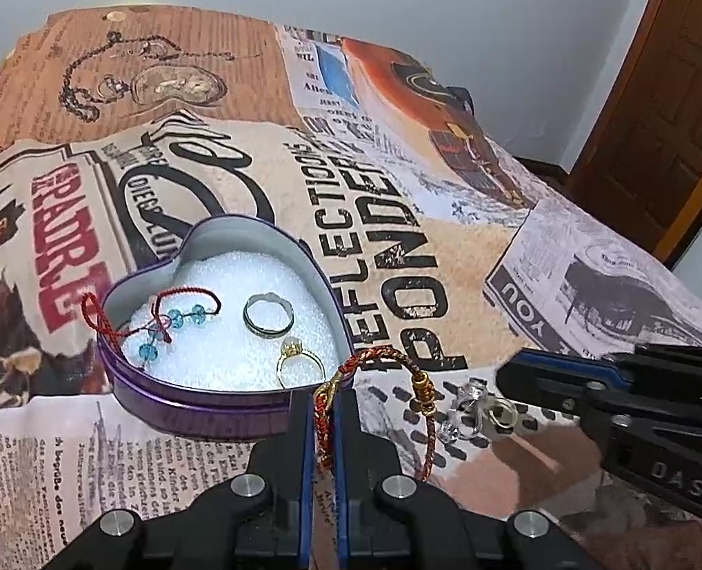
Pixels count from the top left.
Q1. Say the depth of the spot at (638, 109).
A1. 1557 mm

Q2. Along the viewing direction, how far away is the spot at (70, 397)?
A2. 145 mm

Q3. At what distance from the camera does the spot at (261, 94) appear?
A3. 509 mm

Q4. what is distance between the spot at (578, 109) and the spot at (263, 321)
A4. 2287 mm

